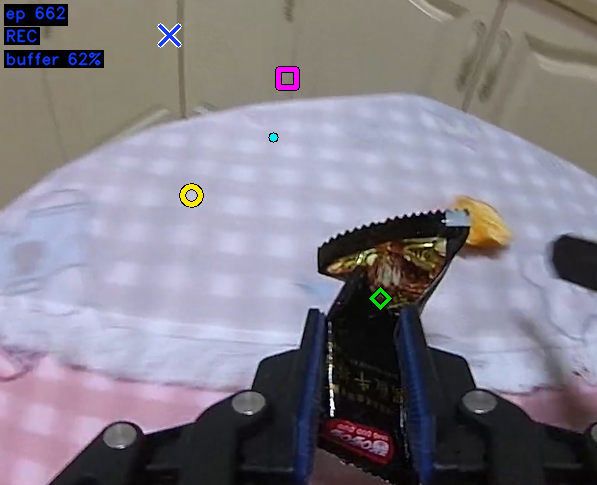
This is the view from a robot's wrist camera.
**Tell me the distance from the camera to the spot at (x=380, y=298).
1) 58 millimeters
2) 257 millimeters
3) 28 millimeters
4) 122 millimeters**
4

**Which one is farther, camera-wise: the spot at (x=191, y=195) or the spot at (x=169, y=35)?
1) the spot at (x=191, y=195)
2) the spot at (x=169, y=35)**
2

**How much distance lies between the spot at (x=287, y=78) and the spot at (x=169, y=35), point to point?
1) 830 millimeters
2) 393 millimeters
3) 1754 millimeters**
2

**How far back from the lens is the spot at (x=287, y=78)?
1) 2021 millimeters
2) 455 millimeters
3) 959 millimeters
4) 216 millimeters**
3

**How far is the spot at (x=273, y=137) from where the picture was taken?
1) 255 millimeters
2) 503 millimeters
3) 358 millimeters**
1

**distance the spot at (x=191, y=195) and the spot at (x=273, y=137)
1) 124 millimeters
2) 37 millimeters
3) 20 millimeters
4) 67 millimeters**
4

